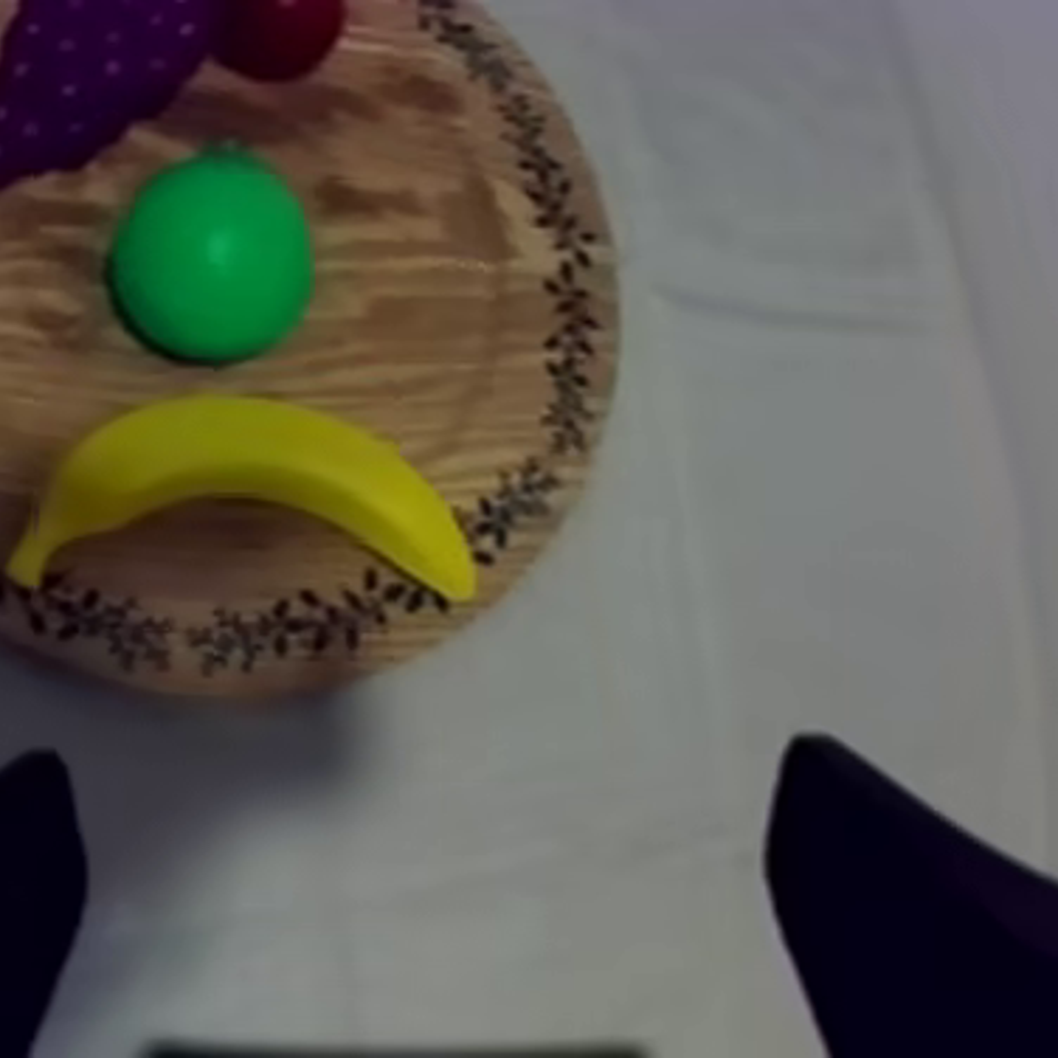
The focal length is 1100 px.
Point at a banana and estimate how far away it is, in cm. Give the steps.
Pixel: (198, 445)
Opposite edges: (49, 488), (442, 501)
Apparent size = √((442 − 49)² + (501 − 488)²) = 393 px
Real size ≈ 12.2 cm
Distance = focal length × real size / apparent size = 1100 × 12.2 / 393 = 34.1 cm
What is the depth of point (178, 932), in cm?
33.1
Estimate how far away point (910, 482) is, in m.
0.49
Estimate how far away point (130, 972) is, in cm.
32.3
